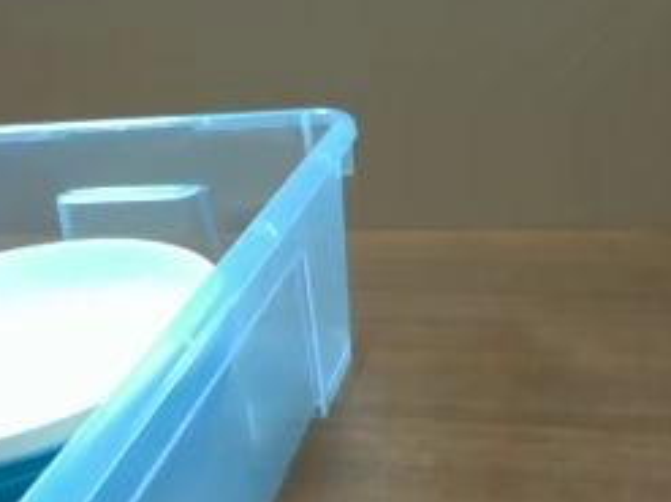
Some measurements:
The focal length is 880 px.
(1) Between the spot at pixel [425, 370] and the spot at pixel [433, 419], what's the distance?
(A) 0.028 meters
(B) 0.044 meters
Solution: B
(2) Estimate the distance from the camera to the spot at pixel [17, 432].
(A) 0.686 meters
(B) 1.394 meters
(C) 0.337 meters
Solution: C
(3) Which is the more distant of the spot at pixel [368, 158] and the spot at pixel [482, 286]?
(A) the spot at pixel [368, 158]
(B) the spot at pixel [482, 286]
Solution: A
(4) Can you tell how far the spot at pixel [129, 427] is from the camera?
(A) 1.251 meters
(B) 0.238 meters
(C) 0.414 meters
(D) 0.719 meters
Solution: B
(5) How far is the spot at pixel [626, 484] from me, looking through this camera?
(A) 0.365 meters
(B) 0.592 meters
Solution: A
